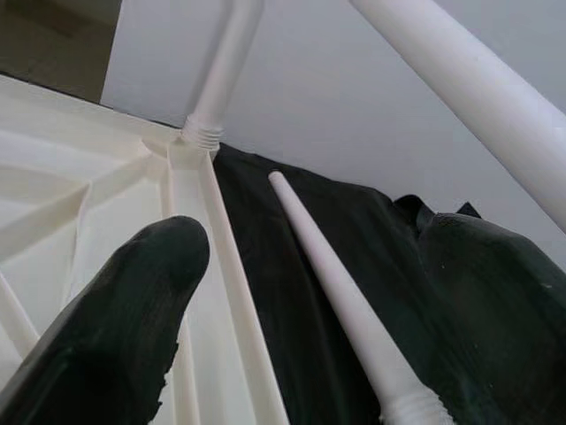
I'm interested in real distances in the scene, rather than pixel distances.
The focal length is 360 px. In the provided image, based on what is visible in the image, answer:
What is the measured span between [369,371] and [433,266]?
30.7cm

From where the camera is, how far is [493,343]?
0.071m

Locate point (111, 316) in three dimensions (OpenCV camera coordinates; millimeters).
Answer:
(-30, 18, 61)

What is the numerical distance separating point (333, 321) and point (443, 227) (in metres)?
0.337

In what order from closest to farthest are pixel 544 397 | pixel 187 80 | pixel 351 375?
pixel 544 397 < pixel 351 375 < pixel 187 80

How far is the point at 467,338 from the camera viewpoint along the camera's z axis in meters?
0.078

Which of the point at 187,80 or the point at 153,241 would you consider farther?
the point at 187,80

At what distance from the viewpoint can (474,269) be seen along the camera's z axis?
77mm

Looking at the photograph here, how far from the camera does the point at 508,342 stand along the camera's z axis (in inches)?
2.66

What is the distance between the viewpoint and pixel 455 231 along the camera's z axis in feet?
0.289

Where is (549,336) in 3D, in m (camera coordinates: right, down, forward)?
(0.045, 0.021, 0.060)

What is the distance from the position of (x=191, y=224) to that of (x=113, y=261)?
2.7 cm

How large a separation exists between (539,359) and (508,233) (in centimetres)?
2.7

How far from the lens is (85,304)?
62 millimetres

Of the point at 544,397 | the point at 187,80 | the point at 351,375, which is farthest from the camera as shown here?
the point at 187,80

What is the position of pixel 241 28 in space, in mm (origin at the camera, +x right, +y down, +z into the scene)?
(-54, -220, 428)

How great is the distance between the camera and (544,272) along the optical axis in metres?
0.064

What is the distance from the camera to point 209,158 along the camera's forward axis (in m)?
0.472

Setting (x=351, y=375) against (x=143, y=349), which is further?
(x=351, y=375)

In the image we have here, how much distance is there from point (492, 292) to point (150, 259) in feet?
0.227

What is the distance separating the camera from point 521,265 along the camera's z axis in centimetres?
6.6
